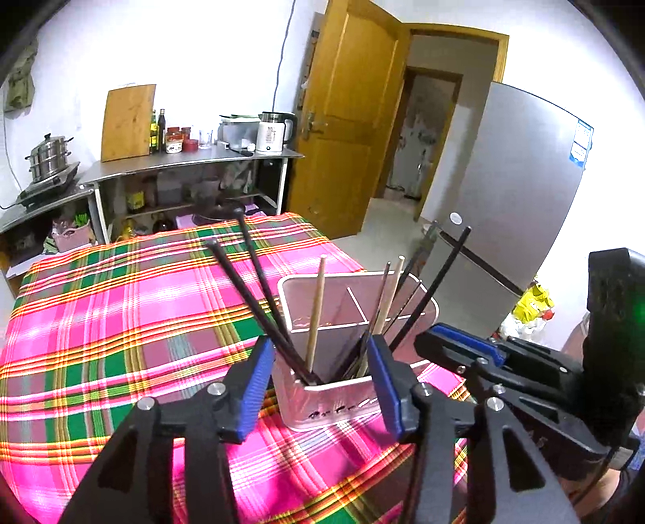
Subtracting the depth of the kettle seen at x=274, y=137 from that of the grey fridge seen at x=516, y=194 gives -422 mm.
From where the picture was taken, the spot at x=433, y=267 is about 1103 mm away.
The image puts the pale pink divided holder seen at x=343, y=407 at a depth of 229 mm.
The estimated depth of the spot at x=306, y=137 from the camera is 1315 mm.
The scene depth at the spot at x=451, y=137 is 2157 mm.
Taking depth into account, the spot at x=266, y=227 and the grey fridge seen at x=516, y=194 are 921 mm apart.
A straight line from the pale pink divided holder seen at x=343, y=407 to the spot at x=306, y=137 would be 1457 mm long.
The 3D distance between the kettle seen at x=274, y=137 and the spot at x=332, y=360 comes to 1214 mm.
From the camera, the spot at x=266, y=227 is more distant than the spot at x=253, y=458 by 374 mm.
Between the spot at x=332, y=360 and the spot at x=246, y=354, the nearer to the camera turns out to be the spot at x=332, y=360.
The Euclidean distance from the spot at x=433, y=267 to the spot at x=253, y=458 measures 1124 mm.
